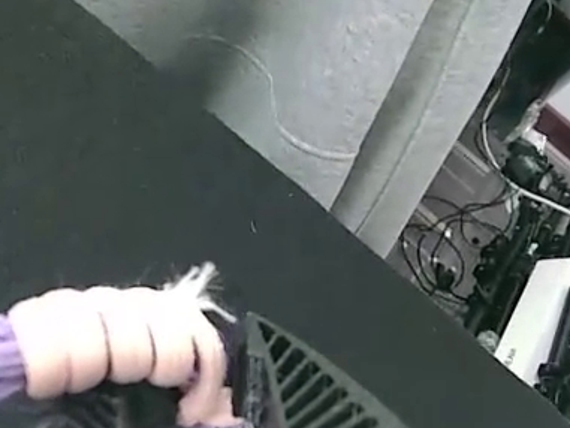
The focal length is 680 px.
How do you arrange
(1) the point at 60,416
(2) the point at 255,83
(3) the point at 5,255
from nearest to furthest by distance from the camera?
(1) the point at 60,416, (3) the point at 5,255, (2) the point at 255,83

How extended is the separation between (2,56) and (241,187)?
0.130 metres

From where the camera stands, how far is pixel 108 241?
0.994ft

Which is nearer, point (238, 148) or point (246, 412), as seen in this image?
point (246, 412)

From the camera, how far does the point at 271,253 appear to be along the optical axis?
0.333 m

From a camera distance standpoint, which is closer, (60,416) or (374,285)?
(60,416)

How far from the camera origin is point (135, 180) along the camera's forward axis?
321 millimetres

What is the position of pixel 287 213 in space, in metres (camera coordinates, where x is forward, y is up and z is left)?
(0.346, 0.000, -0.002)

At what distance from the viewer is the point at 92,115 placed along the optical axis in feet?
1.071

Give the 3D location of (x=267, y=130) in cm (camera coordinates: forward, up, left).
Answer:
(49.1, 6.0, 1.3)

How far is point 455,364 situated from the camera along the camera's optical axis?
0.348 m

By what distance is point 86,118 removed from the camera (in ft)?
1.065

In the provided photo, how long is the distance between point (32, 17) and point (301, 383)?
292mm

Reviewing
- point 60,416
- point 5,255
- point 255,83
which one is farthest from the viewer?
point 255,83

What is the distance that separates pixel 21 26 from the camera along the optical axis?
0.332 meters

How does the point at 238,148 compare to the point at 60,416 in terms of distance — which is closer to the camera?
the point at 60,416

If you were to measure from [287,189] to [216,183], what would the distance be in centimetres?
3.9

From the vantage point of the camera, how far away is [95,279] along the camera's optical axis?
0.293m

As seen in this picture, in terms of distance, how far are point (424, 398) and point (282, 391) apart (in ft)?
0.812

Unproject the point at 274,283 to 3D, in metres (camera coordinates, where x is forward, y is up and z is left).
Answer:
(0.327, -0.034, 0.005)

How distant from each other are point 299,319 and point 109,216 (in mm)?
102

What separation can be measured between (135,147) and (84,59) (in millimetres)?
54

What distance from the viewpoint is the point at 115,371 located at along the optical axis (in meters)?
0.105
